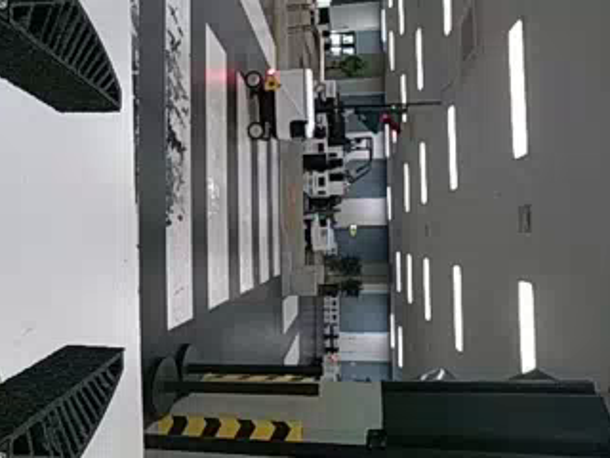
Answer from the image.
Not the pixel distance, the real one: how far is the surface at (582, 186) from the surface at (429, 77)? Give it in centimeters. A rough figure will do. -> 545 cm.
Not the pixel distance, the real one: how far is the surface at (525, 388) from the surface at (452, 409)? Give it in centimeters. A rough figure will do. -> 26 cm.
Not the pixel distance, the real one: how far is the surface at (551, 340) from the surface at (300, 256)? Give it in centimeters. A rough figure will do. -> 512 cm.
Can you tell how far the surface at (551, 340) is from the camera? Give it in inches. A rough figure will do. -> 137 in.
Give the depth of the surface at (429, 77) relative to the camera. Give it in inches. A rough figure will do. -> 308 in.
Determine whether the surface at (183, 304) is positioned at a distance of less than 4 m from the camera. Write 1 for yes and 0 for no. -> 1
